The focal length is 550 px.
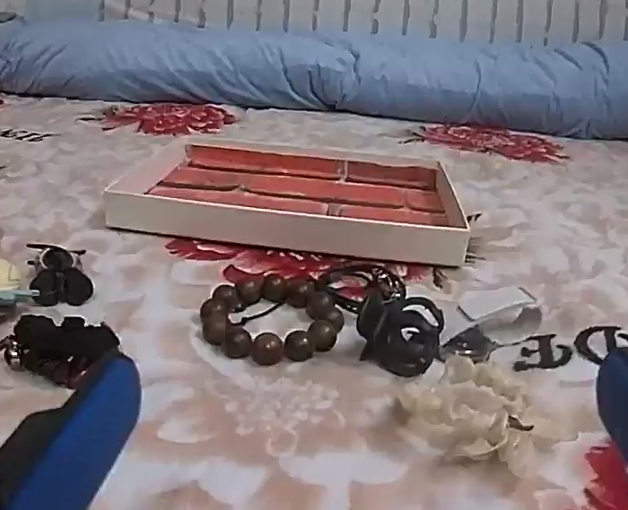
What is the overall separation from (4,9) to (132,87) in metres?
0.65

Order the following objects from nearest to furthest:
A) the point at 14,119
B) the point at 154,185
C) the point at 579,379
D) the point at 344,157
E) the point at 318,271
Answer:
the point at 579,379, the point at 318,271, the point at 154,185, the point at 344,157, the point at 14,119

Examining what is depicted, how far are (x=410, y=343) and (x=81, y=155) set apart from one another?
1.880 ft

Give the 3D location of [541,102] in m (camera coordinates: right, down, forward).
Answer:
(0.444, -0.293, 0.988)

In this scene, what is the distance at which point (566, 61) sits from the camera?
3.385ft

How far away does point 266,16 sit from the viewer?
1.42 meters

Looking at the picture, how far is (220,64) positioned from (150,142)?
349 mm

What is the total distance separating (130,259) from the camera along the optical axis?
1.463 ft

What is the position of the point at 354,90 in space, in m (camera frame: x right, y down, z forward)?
(0.077, -0.320, 1.040)

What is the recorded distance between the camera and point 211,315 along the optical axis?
0.36m

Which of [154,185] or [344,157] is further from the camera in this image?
[344,157]

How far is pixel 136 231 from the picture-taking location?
0.50 metres

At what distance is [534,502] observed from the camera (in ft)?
0.70

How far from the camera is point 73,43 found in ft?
3.60

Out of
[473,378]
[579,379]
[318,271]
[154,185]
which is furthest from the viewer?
[154,185]

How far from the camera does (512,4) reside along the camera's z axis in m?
1.32

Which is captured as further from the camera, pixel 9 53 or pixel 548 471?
pixel 9 53

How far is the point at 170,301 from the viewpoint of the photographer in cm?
38.8

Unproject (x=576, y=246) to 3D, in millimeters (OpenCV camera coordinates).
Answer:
(254, -3, 497)

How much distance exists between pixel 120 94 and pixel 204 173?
561 mm

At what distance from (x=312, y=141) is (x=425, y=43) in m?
0.48

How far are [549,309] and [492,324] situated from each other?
5.9 cm

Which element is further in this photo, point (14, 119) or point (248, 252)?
point (14, 119)
